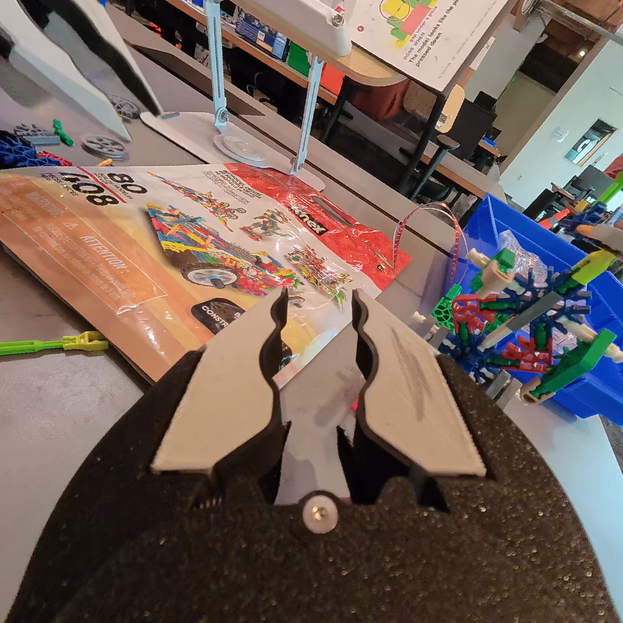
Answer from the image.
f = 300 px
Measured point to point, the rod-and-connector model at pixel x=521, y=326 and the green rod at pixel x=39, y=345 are 24.7 cm apart.
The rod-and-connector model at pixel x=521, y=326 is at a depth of 15.2 cm.
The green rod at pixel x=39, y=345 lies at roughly 15.6 cm from the camera.
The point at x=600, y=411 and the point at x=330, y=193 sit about 43.7 cm from each other.
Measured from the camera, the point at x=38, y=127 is 29.9 cm away.
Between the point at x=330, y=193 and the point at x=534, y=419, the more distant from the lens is the point at x=330, y=193.
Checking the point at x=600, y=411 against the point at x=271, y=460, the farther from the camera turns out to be the point at x=600, y=411.
